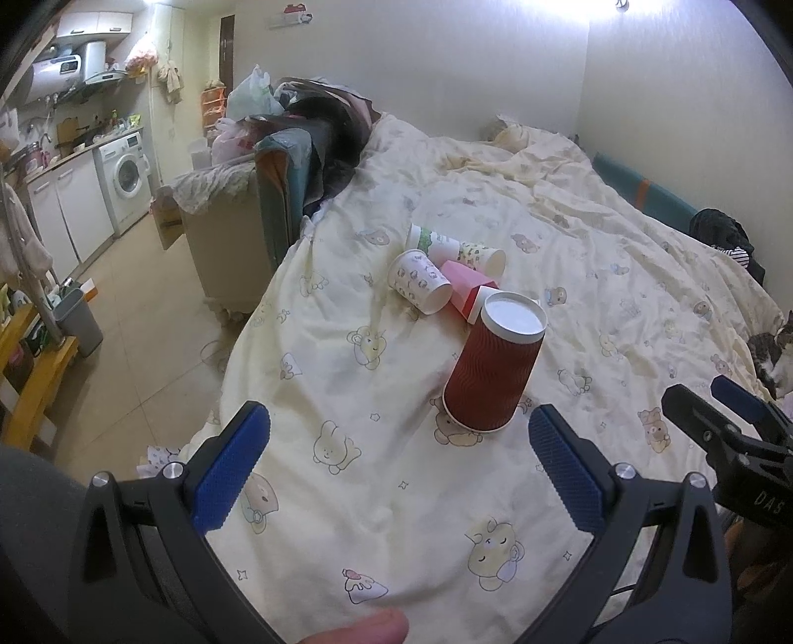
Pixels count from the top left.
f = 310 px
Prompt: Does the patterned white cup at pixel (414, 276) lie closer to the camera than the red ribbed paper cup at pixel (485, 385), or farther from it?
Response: Farther.

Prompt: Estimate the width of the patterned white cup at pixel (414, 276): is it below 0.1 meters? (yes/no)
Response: Yes.

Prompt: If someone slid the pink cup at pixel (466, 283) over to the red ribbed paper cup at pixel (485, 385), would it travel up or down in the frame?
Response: Down.

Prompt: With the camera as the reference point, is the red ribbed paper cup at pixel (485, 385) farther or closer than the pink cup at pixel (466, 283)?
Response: Closer.

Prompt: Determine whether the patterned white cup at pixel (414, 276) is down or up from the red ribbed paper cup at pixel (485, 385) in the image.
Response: Up.

